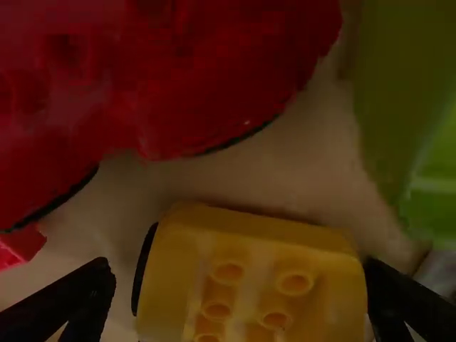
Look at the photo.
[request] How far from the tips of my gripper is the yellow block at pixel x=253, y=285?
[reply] The yellow block at pixel x=253, y=285 is 2.5 centimetres away.
